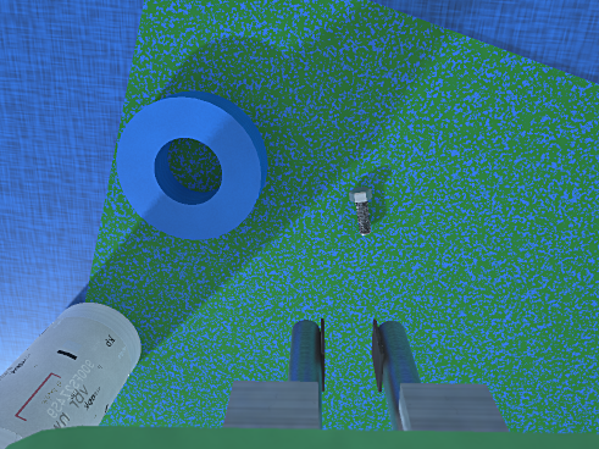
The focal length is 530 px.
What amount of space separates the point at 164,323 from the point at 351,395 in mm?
115

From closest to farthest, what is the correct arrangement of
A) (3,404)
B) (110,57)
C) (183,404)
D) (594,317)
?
(3,404) < (110,57) < (594,317) < (183,404)

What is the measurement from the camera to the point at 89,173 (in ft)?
0.89

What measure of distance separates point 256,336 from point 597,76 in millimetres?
209

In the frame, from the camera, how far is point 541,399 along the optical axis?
293mm

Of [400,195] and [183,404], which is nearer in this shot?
[400,195]

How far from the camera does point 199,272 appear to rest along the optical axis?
285 millimetres

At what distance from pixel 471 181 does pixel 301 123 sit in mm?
85

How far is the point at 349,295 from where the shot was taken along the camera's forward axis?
28.1 centimetres

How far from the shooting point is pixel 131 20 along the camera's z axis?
0.24 meters

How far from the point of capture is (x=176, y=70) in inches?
9.70

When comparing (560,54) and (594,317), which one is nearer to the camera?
(560,54)

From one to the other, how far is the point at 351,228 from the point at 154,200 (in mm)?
97

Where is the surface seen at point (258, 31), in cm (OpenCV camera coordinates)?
(-1.8, -8.6, 23.6)

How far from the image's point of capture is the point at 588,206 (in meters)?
0.25

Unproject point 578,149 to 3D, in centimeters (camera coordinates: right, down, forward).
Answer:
(12.7, -3.4, 24.1)

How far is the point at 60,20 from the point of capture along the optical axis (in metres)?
0.24
